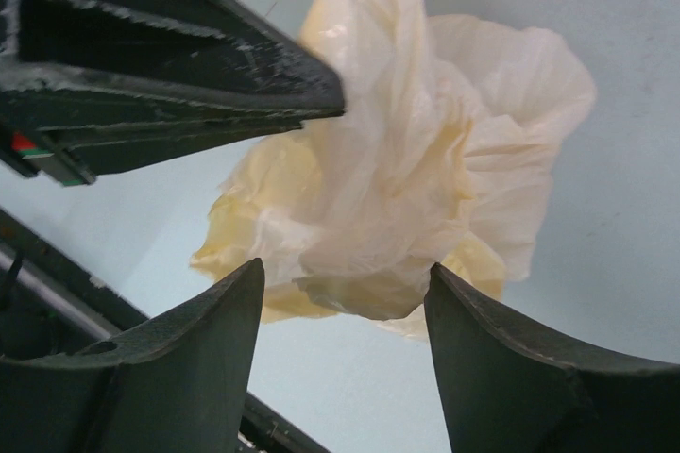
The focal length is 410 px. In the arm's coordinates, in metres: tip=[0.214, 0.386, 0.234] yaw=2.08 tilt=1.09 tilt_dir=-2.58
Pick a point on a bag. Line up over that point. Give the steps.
Bag: at (366, 214)
Where the gripper would land: (342, 272)
Gap right in the image ≈ 0.009 m
Gap up in the image ≈ 0.019 m
Image right, in the arm's axes = (cos(yaw), sin(yaw)) = (cos(2.08), sin(2.08)) = (-0.487, 0.873)
Image up, in the arm's axes = (-sin(yaw), cos(yaw)) = (-0.873, -0.487)
Move = gap right × image right + gap up × image up = 0.009 × (-0.487, 0.873) + 0.019 × (-0.873, -0.487) = (-0.021, -0.001) m
Goal = tip + move = (0.214, 0.386) + (-0.021, -0.001) = (0.193, 0.385) m
Length of the move = √((-0.021)² + (-0.001)²) = 0.021 m
Lined up already (within 0.02 m)? 0.021 ≥ 0.02, so no
